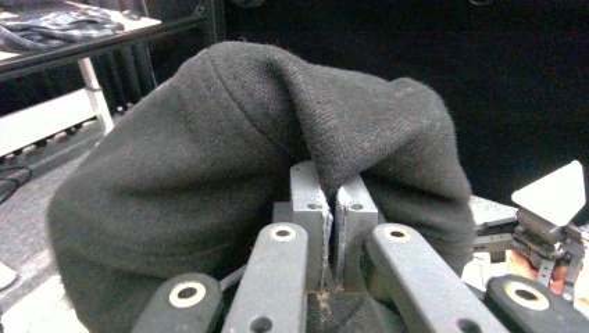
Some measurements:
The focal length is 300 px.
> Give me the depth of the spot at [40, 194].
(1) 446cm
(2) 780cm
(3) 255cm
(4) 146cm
4
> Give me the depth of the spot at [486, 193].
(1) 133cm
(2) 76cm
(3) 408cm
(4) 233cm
1
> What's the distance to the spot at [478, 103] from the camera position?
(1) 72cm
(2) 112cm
2
